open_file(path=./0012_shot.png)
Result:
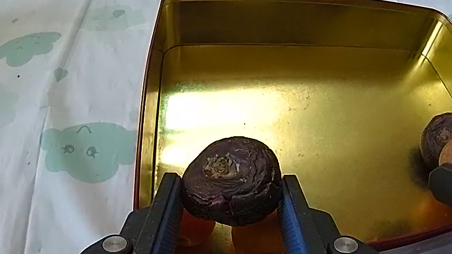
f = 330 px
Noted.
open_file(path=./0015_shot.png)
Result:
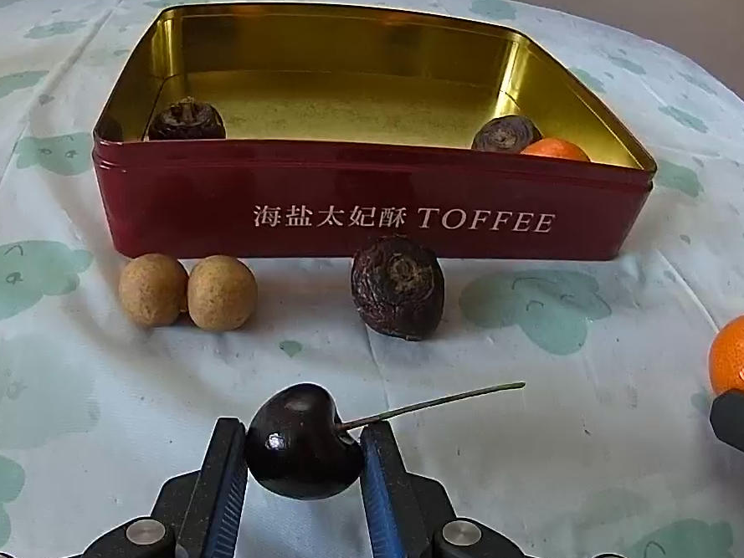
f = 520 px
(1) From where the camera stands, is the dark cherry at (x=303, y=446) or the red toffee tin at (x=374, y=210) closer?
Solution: dark cherry
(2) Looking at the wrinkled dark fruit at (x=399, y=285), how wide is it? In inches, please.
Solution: 1.3
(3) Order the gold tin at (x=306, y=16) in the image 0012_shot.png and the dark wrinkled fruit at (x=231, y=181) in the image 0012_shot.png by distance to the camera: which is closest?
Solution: dark wrinkled fruit
